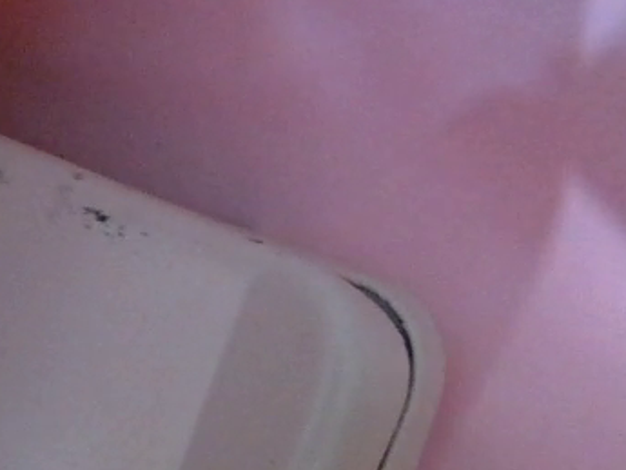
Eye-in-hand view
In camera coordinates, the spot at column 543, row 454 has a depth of 102 millimetres.
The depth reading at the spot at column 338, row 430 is 84 millimetres.
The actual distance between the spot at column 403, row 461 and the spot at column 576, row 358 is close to 28 millimetres.
